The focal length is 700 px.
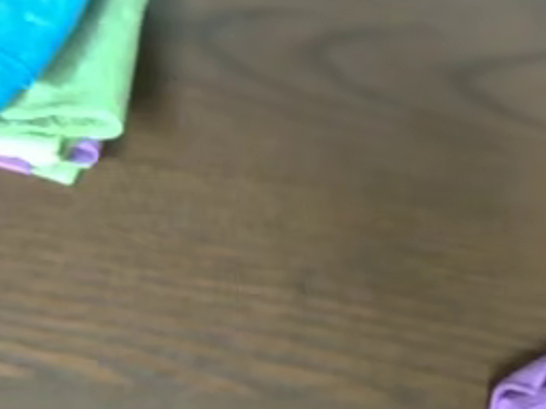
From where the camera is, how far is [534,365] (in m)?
0.44

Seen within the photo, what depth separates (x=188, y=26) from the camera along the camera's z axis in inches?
20.90

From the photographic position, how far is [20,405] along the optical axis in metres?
0.42

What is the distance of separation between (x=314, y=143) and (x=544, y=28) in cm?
22.6

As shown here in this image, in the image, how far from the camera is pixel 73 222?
0.47 metres

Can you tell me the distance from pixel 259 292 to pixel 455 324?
0.443 feet

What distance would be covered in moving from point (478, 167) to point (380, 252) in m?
0.10

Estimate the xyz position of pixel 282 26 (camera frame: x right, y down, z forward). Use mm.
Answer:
(10, -132, 538)

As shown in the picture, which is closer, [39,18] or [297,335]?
[39,18]

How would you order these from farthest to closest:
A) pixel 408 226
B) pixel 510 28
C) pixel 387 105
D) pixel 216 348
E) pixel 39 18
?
pixel 510 28
pixel 387 105
pixel 408 226
pixel 216 348
pixel 39 18

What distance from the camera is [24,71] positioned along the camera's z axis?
388mm

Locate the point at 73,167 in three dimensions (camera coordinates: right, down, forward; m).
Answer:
(-0.126, -0.023, 0.474)

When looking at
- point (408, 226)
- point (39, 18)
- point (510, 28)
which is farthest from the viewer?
point (510, 28)

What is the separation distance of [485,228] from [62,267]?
11.27 inches

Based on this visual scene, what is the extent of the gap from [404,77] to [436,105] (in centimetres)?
3.2

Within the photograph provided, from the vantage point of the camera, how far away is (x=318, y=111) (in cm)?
51.3

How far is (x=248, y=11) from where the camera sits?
1.772 feet

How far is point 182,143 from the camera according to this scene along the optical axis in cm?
49.5

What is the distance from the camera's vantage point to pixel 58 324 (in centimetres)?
44.3

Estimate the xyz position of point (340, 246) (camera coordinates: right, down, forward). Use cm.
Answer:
(4.7, 2.9, 47.5)

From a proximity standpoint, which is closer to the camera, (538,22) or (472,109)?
(472,109)

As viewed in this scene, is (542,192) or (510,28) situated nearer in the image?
(542,192)

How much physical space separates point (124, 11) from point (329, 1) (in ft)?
0.59
